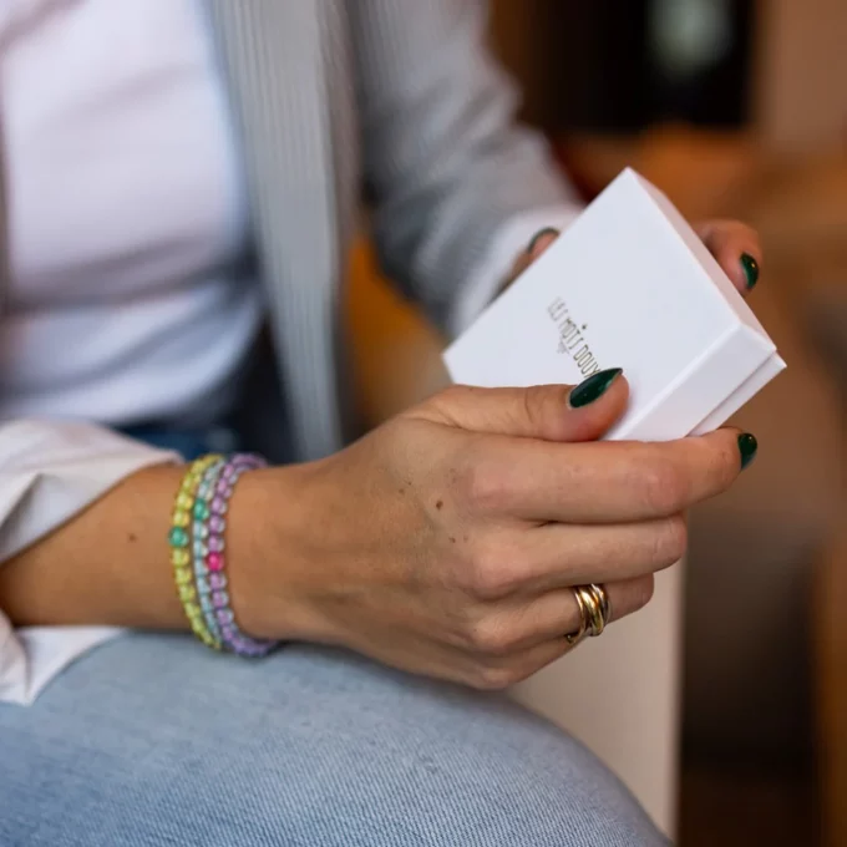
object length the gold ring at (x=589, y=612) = 20 mm.
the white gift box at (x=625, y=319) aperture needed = 91 mm.
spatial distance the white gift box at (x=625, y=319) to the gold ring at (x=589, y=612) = 94 mm.
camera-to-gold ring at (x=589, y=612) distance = 450 mm.
